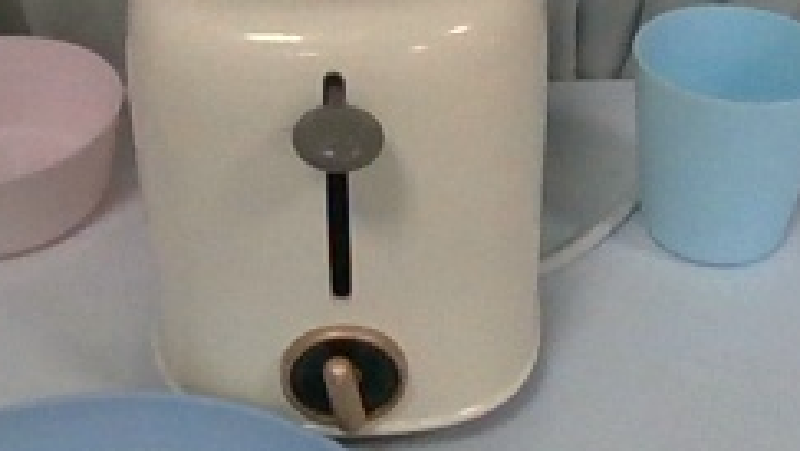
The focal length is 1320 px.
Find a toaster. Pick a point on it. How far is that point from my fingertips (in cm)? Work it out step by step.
Where the fingertips would meet: pixel (427, 362), depth: about 10.0 cm
Toaster: pixel (340, 100), depth: about 35.9 cm
Ahead = object depth - fingertip depth = 35.9 - 10.0 = 25.9 cm
Right of the fingertips: about -0.3 cm
Down from the fingertips: about -1.4 cm
Straight-line distance = sqrt(ahead^2 + right^2 + down^2) = sqrt(25.9^2 + (-0.3)^2 + (-1.4)^2) = 25.9 cm
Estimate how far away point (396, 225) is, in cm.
38.3
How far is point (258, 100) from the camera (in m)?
0.365
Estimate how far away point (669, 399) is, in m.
0.451
